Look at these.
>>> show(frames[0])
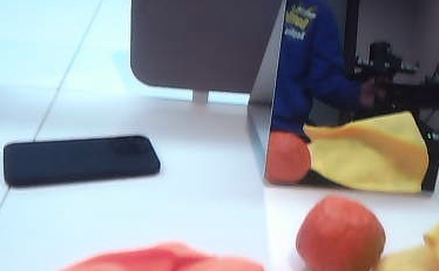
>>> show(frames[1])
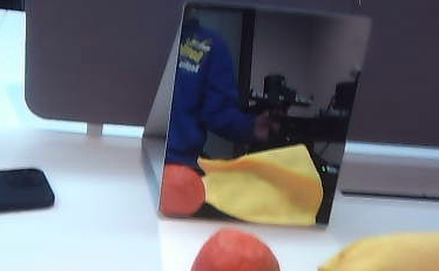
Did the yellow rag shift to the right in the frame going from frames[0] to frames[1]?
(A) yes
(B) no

B

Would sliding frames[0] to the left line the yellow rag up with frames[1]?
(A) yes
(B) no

A

